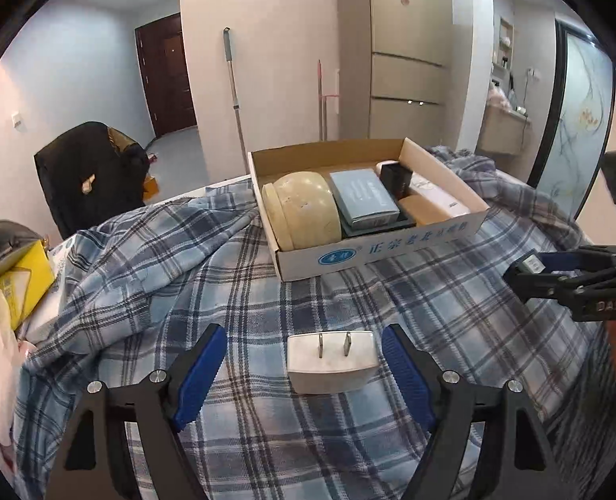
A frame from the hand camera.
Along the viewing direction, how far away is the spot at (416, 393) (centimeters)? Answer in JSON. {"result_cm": 6.7}
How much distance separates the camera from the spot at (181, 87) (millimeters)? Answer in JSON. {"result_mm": 2872}
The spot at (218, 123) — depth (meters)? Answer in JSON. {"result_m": 1.353}
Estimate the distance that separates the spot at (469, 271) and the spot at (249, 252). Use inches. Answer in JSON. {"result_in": 8.7}
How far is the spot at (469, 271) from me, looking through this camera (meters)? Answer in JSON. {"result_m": 0.208}
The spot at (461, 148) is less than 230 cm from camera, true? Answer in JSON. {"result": true}
